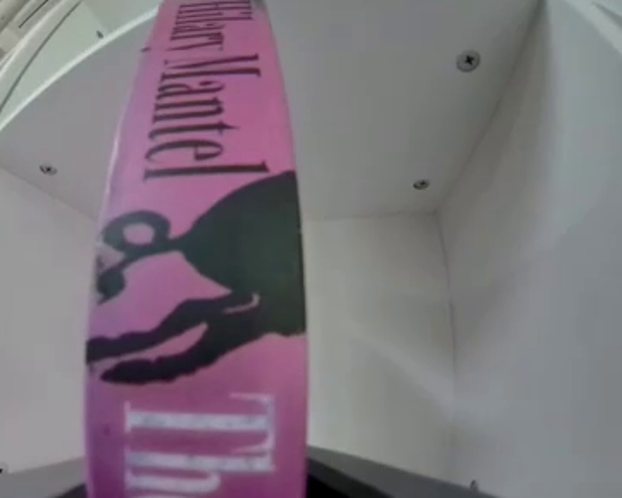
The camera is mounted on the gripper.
Query: How far from the surface at (x=471, y=402) is the surface at (x=316, y=331)?
A) 16 cm
B) 4 cm
C) 2 cm
D) 8 cm
Result: A
Query: Estimate how far from the lens the surface at (x=14, y=429) is.
A) 9 cm
B) 20 cm
C) 4 cm
D) 44 cm
Result: A
Query: Which is nearest the camera out of the surface at (x=26, y=235) and the surface at (x=123, y=88)?
A) the surface at (x=26, y=235)
B) the surface at (x=123, y=88)
Result: B
Query: Would the surface at (x=471, y=402) be farther from the viewpoint than the surface at (x=316, y=331)?
A) Yes
B) No
Result: B
Query: Guess how far the surface at (x=76, y=154) is from the lens.
A) 9 cm
B) 16 cm
Result: B
Query: What depth does the camera see the surface at (x=80, y=200) at?
A) 21 cm
B) 36 cm
Result: A
